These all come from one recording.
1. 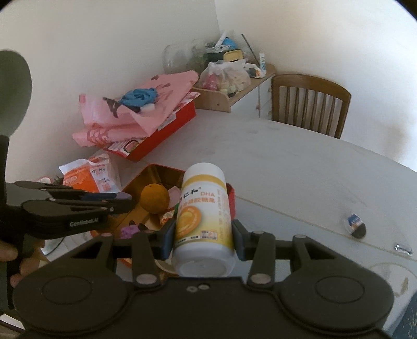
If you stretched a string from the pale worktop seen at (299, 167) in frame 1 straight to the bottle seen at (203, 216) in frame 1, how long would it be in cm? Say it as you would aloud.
Thirty-four centimetres
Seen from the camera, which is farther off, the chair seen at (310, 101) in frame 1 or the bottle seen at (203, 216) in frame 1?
The chair
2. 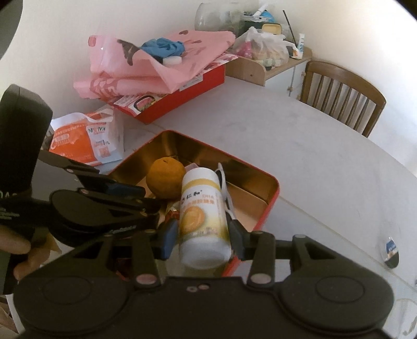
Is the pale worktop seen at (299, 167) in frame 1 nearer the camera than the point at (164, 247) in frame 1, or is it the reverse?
The point at (164, 247) in frame 1
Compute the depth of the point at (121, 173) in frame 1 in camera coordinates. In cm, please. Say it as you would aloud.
Forty-seven centimetres
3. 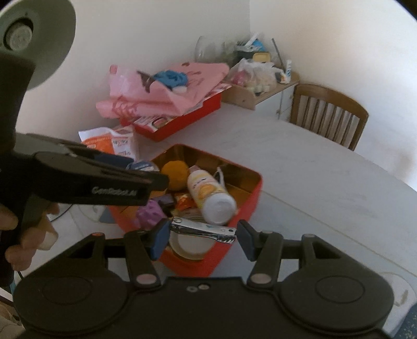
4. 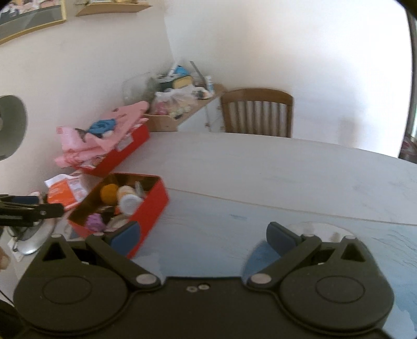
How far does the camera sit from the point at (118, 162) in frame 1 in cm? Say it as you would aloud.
Fifty-one centimetres
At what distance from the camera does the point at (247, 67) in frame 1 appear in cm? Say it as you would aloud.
Eighty-one centimetres
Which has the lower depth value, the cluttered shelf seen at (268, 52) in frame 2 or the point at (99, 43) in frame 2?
The point at (99, 43) in frame 2
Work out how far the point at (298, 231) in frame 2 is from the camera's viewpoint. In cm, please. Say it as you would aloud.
Twenty-three centimetres
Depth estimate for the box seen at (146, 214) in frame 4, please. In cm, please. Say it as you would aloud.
Thirty-six centimetres
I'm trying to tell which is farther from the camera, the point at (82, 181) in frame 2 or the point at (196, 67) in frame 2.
The point at (196, 67) in frame 2
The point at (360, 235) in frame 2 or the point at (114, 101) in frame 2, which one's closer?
The point at (360, 235) in frame 2
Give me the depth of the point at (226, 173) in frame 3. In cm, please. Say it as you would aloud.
Thirty-five centimetres
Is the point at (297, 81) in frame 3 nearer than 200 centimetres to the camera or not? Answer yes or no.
Yes
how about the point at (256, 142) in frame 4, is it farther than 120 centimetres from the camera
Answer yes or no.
No
